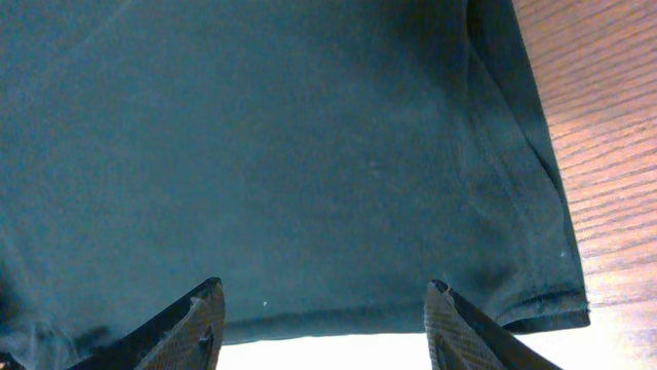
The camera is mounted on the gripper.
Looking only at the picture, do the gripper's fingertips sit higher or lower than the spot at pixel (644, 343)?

higher

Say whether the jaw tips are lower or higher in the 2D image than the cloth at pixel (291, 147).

lower

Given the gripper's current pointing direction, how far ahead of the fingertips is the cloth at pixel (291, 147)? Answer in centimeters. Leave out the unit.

11.7

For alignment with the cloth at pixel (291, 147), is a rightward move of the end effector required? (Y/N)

N

